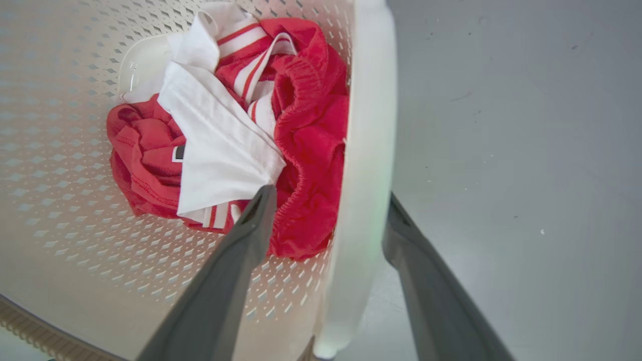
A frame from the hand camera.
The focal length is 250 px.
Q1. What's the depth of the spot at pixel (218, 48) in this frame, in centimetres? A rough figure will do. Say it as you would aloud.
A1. twenty-one centimetres

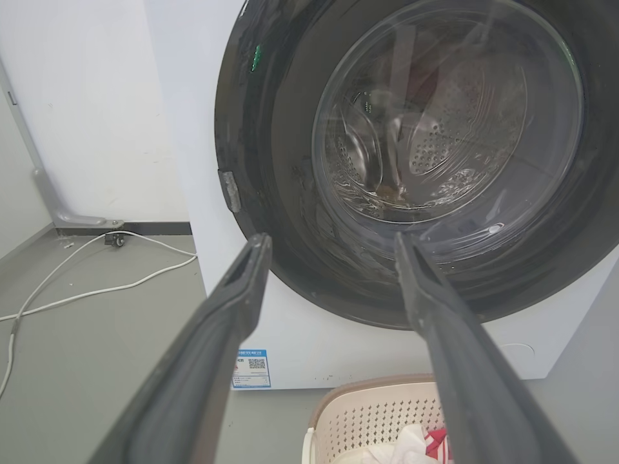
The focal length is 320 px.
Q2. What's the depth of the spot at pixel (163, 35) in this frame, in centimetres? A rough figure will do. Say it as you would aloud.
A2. thirty centimetres

